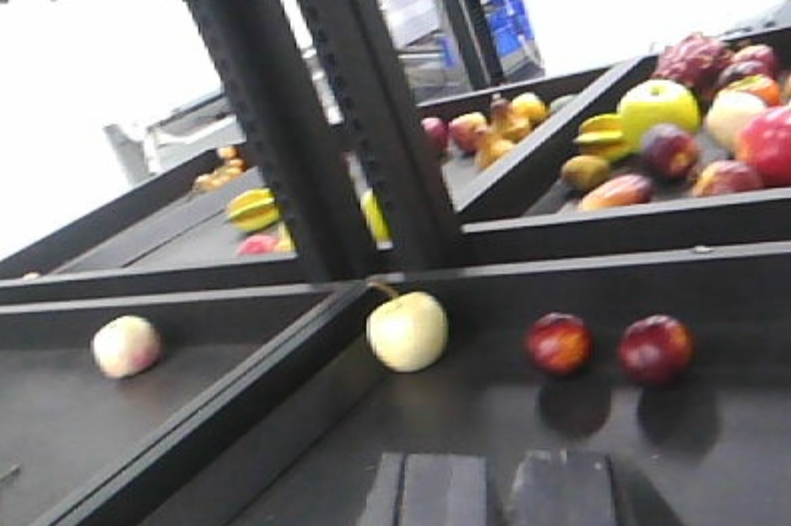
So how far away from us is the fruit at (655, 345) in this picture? Around 824 mm.
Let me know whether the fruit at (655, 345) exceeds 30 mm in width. yes
